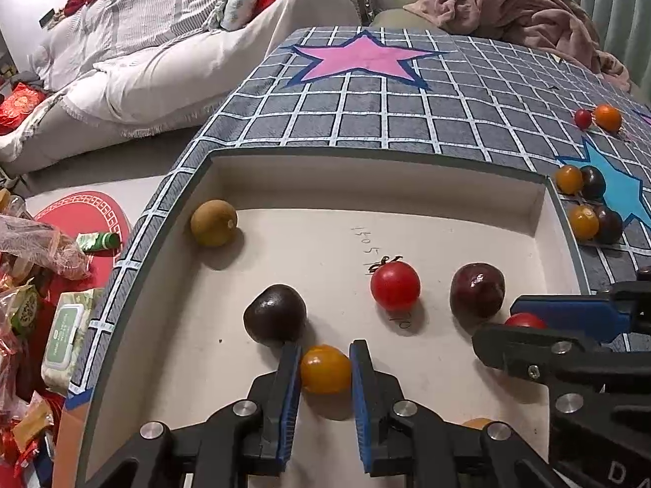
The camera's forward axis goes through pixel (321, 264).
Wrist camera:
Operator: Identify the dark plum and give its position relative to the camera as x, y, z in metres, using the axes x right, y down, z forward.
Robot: -0.021, 0.017, 0.122
